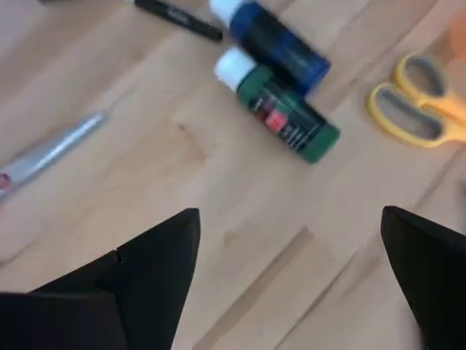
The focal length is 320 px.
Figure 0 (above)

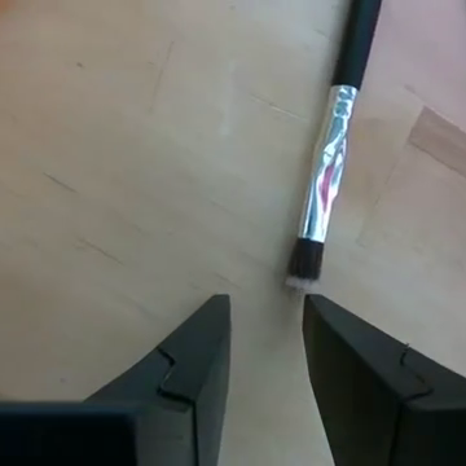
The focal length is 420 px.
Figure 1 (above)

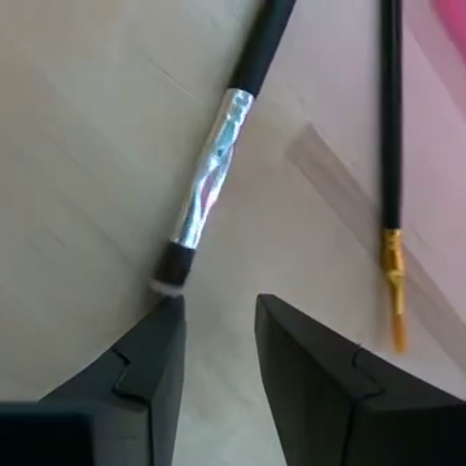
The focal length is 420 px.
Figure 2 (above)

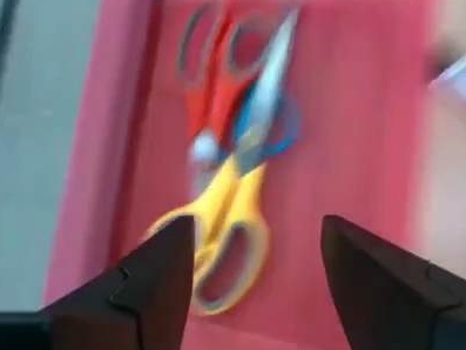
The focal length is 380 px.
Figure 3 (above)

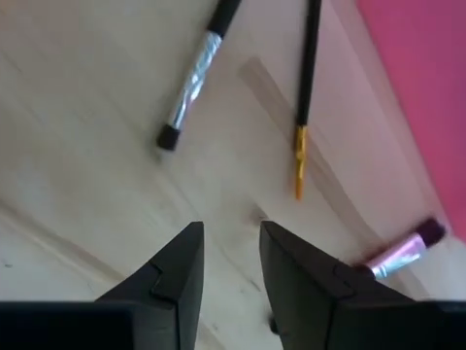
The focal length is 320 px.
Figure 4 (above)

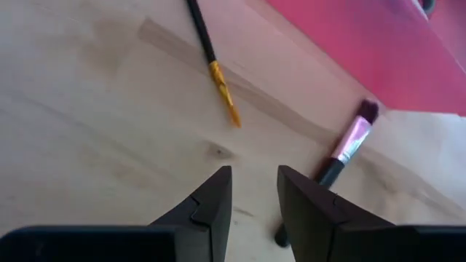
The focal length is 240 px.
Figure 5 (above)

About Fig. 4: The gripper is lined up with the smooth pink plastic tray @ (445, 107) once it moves 10.6 cm to the right and 3.6 cm up.
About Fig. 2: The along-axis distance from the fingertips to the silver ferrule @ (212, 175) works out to 1.0 cm.
